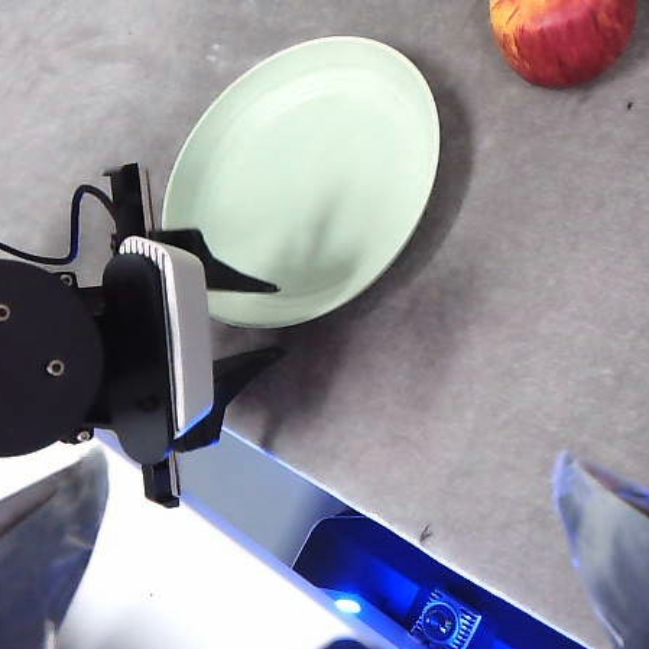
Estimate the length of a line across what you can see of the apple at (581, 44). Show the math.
Physical size ≈ 6.4 cm
Edge pixels: (497, 44), (628, 44)
Size in pixels = 628 − 497 = 131 px
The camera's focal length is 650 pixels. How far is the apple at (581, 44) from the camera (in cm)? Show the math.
Distance = focal length × physical size / size in pixels = 650 × 6.4 / 131 = 31.8 cm
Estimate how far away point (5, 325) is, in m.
0.21
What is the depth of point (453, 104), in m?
0.40
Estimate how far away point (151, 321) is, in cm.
23.8
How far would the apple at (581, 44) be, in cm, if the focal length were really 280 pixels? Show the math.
Distance = focal length × physical size / size in pixels = 280 × 6.4 / 131 = 13.7 cm
